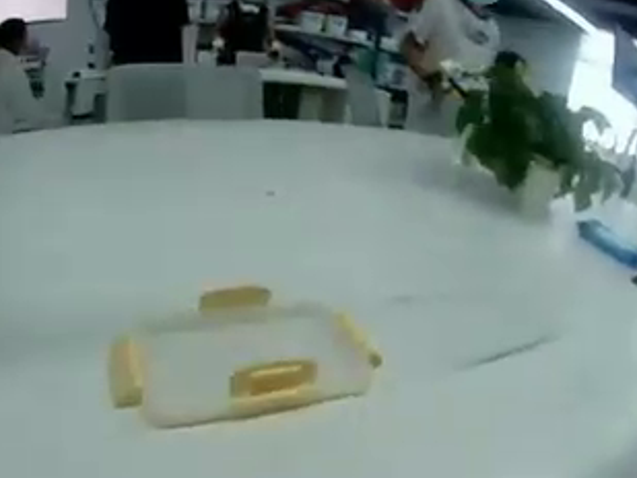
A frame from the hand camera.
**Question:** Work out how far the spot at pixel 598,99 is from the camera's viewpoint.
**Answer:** 461cm, roughly.

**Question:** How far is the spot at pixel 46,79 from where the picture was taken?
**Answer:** Approximately 279cm.

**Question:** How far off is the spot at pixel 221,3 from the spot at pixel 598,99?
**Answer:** Roughly 464cm in a straight line.

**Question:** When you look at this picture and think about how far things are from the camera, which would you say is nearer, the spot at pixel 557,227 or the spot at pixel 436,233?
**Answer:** The spot at pixel 436,233 is closer.

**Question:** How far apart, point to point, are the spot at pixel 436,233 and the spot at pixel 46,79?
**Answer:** 337cm

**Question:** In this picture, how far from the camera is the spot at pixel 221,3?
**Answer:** Approximately 427cm.

